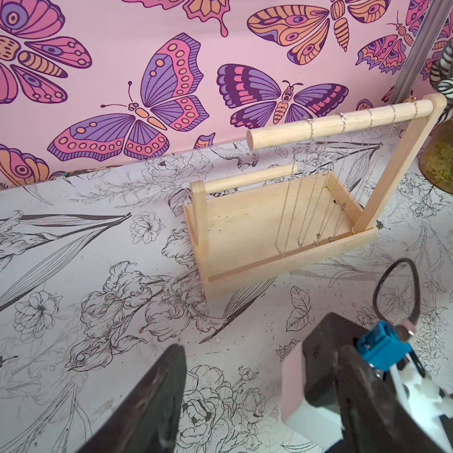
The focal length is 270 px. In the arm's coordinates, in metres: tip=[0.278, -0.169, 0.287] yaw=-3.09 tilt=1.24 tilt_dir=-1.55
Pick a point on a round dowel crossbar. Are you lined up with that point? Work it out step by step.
Round dowel crossbar: at (276, 135)
Going straight down, the gripper lands at: (239, 445)
Gap right in the picture ≈ 0.016 m
Gap up in the picture ≈ 0.186 m
Picture right, in the arm's axes = (cos(yaw), sin(yaw)) = (cos(-3.09), sin(-3.09)) = (-0.999, -0.052)
Picture up, in the arm's axes = (-sin(yaw), cos(yaw)) = (0.052, -0.999)
Move = gap right × picture right + gap up × picture up = 0.016 × (-0.999, -0.052) + 0.186 × (0.052, -0.999) = (-0.006, -0.187) m
New position = tip + move = (0.278, -0.169) + (-0.006, -0.187) = (0.272, -0.356) m
Distance to move = √((-0.006)² + (-0.187)²) = 0.187 m
Lined up (within 0.02 m)? 0.187 ≥ 0.02, so no
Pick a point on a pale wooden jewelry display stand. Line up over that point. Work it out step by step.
Pale wooden jewelry display stand: at (231, 221)
Going straight down, the gripper lands at: (239, 445)
Gap right in the picture ≈ -0.031 m
Gap up in the picture ≈ 0.290 m
Picture right, in the arm's axes = (cos(yaw), sin(yaw)) = (cos(-3.09), sin(-3.09)) = (-0.999, -0.052)
Picture up, in the arm's axes = (-sin(yaw), cos(yaw)) = (0.052, -0.999)
Move = gap right × picture right + gap up × picture up = -0.031 × (-0.999, -0.052) + 0.290 × (0.052, -0.999) = (0.046, -0.288) m
New position = tip + move = (0.278, -0.169) + (0.046, -0.288) = (0.324, -0.457) m
Distance to move = √(0.046² + (-0.288)²) = 0.292 m
Lined up before the move (within 0.02 m)? 0.292 ≥ 0.02, so no
